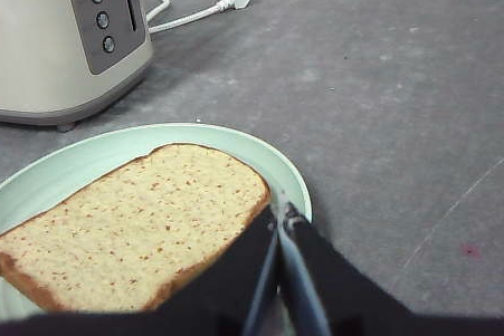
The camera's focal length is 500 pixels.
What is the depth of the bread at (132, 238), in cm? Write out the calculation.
True span ≈ 14.4 cm
Opposite edges: (29, 298), (254, 169)
Apparent span = √((254 - 29)² + (298 - 169)²) = 259 px
Depth = focal length · true span / apparent span = 500 · 14.4 / 259 = 27.8 cm
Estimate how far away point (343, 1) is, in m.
0.67
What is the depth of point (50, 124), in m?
0.41
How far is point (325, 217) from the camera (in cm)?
31.8
